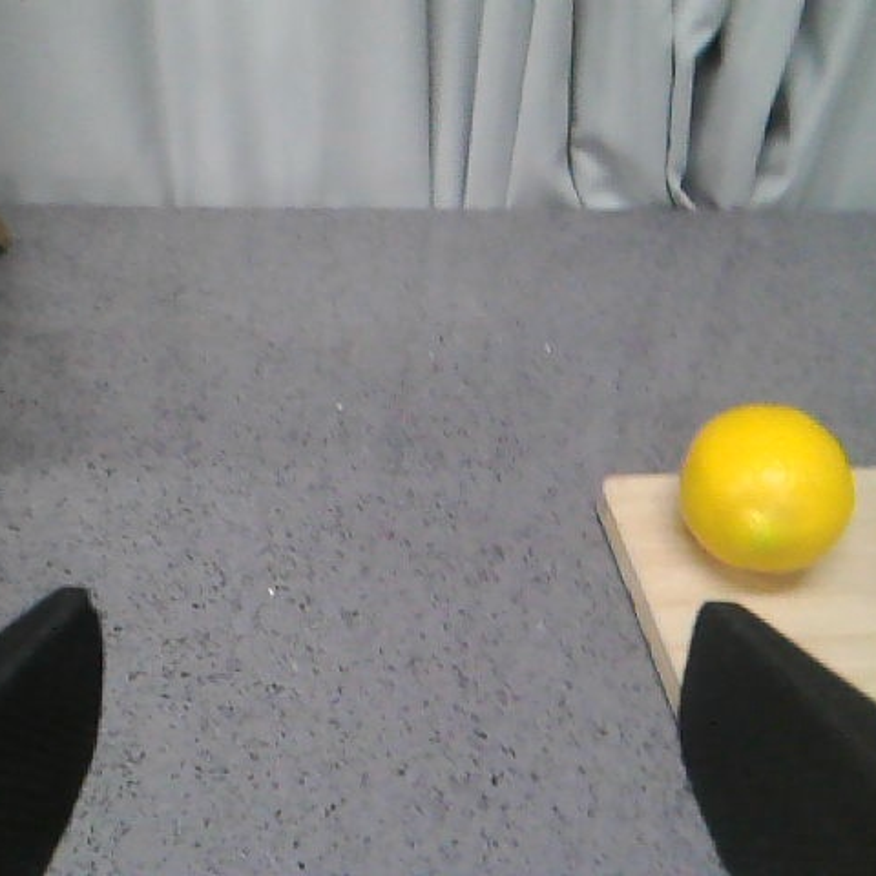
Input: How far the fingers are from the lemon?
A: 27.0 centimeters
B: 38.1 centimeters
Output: A
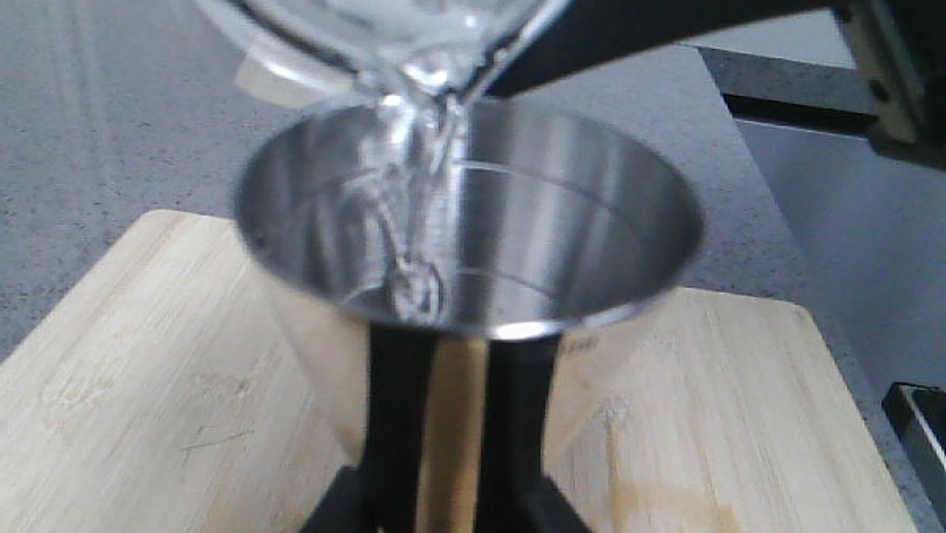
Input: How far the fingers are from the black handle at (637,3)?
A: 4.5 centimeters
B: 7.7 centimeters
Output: B
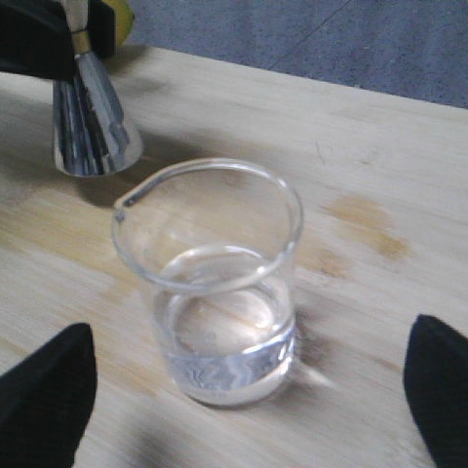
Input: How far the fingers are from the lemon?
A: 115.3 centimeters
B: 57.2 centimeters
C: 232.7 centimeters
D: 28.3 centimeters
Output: D
